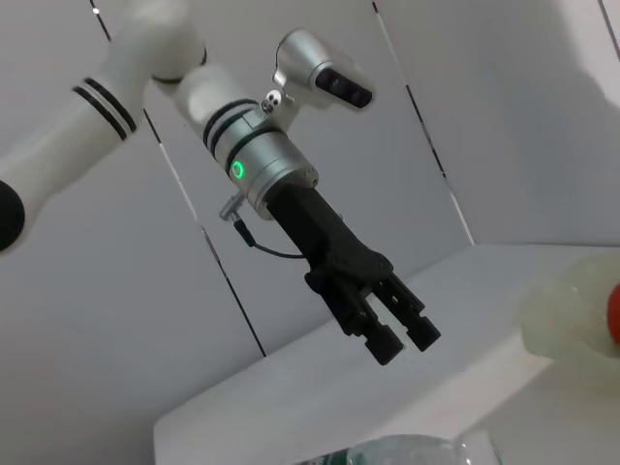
how far pixel column 407, row 32 from pixel column 93, row 176
(Unit: centimeters) Leave out the unit.
52
how far pixel column 133, row 406 from pixel column 529, row 397
(Unit: centimeters) Leave out the unit.
60
how far pixel column 263, row 426 from pixel column 551, row 64
(Unit: centimeters) Leave out the unit.
53
Relative to the camera, is pixel column 529, row 397 nearer than pixel column 407, row 32?
Yep
Which is further off, pixel column 54, row 268 or pixel column 263, row 426?
pixel column 54, row 268
Please determine whether pixel column 551, row 64 is closer to the camera than pixel column 93, row 176.
Yep
